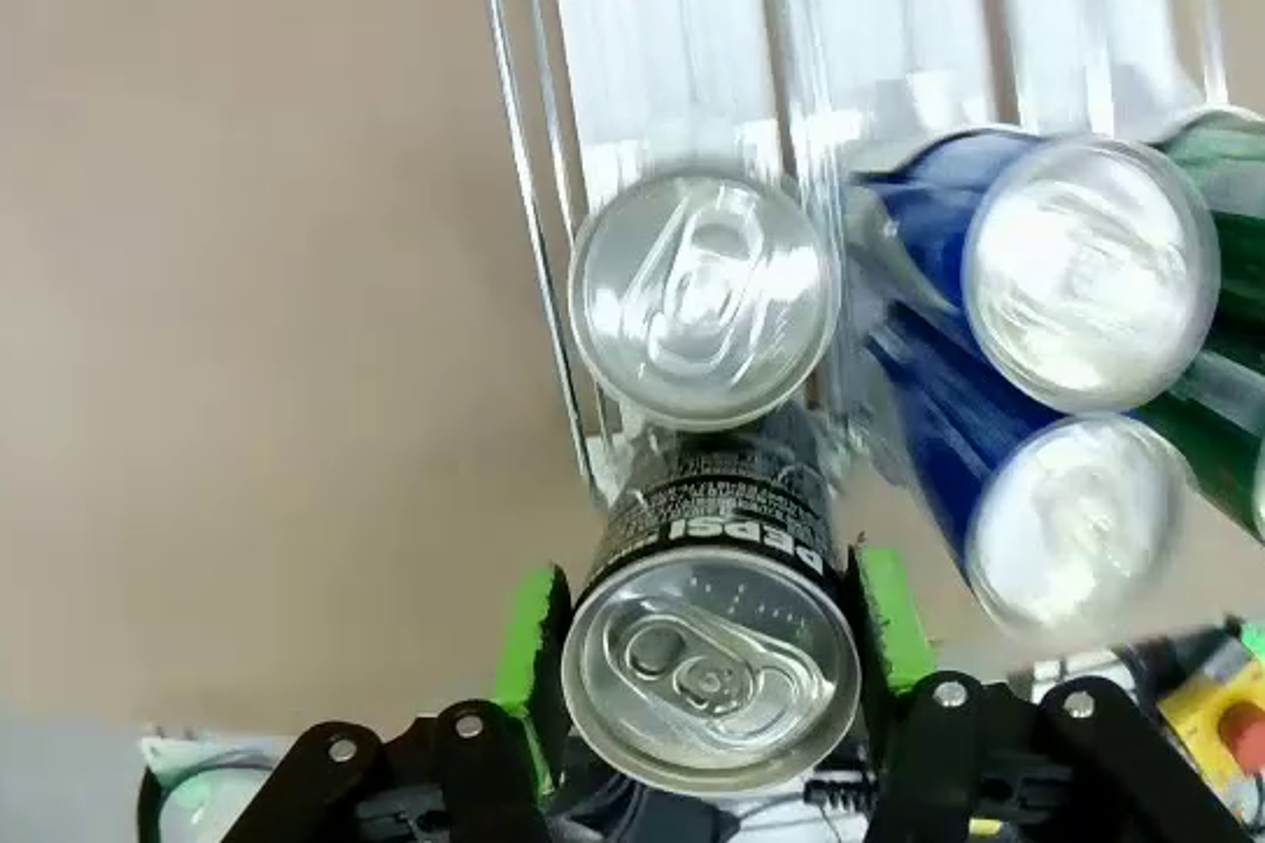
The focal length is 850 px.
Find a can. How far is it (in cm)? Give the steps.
Position in the image: (709, 653)
Edge pixels: (567, 636), (842, 583)
Size in the image = √((842 − 567)² + (636 − 583)²) = 280 px
True size ≈ 4.6 cm
Distance from the camera = focal length × true size ÷ size in the image = 850 × 4.6 ÷ 280 = 14.0 cm
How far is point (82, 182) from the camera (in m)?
0.29
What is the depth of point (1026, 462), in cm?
15.2
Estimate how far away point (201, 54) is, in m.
0.27
